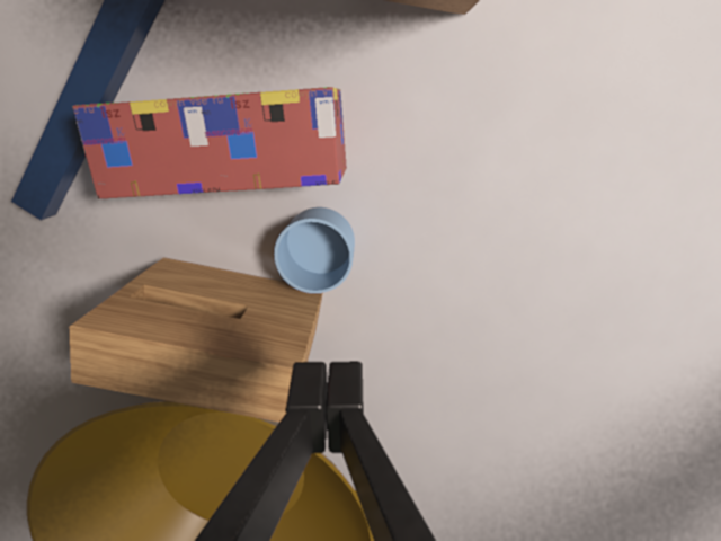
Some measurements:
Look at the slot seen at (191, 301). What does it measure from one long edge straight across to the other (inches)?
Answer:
0.8 inches
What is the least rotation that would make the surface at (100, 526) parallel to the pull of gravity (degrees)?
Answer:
41 degrees
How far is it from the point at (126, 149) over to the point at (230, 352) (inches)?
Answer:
4.8 inches
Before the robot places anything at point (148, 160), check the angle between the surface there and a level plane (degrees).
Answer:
0 degrees
